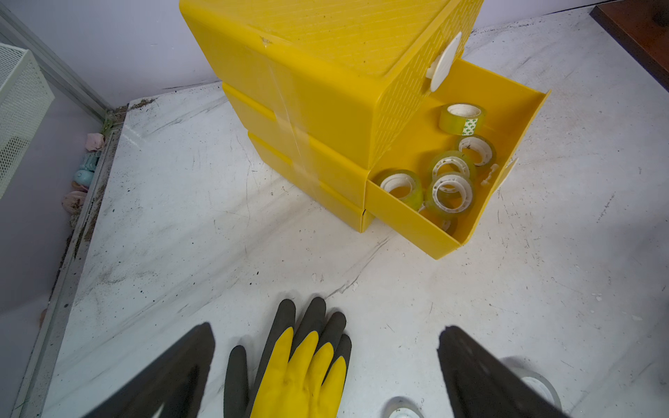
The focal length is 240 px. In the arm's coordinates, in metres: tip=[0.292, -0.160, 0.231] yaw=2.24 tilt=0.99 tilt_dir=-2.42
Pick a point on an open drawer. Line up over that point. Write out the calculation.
Open drawer: at (405, 217)
Where the gripper would land: (342, 344)
Error right in the image ≈ 0.062 m
Error up in the image ≈ 0.093 m
Image right, in the arm's axes = (cos(yaw), sin(yaw)) = (cos(2.24), sin(2.24)) = (-0.620, 0.784)
Image up, in the arm's axes = (-sin(yaw), cos(yaw)) = (-0.784, -0.620)
Move = error right · image right + error up · image up = 0.062 · (-0.620, 0.784) + 0.093 · (-0.784, -0.620) = (-0.111, -0.009) m
Target = tip + move = (0.292, -0.160) + (-0.111, -0.009) = (0.181, -0.169) m
Length of the move = √((-0.111)² + (-0.009)²) = 0.111 m
Lined up before moving (within 0.02 m)? 0.111 ≥ 0.02, so no
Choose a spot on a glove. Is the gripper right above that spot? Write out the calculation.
Glove: at (300, 369)
Where the gripper would land: (342, 344)
Error right in the image ≈ -0.046 m
Error up in the image ≈ -0.021 m
Image right, in the arm's axes = (cos(yaw), sin(yaw)) = (cos(2.24), sin(2.24)) = (-0.620, 0.784)
Image up, in the arm's axes = (-sin(yaw), cos(yaw)) = (-0.784, -0.620)
Move = error right · image right + error up · image up = -0.046 · (-0.620, 0.784) + (-0.021) · (-0.784, -0.620) = (0.045, -0.023) m
Target = tip + move = (0.292, -0.160) + (0.045, -0.023) = (0.337, -0.183) m
Length of the move = √(0.045² + (-0.023)²) = 0.051 m
Lined up (within 0.02 m)? 0.051 ≥ 0.02, so no
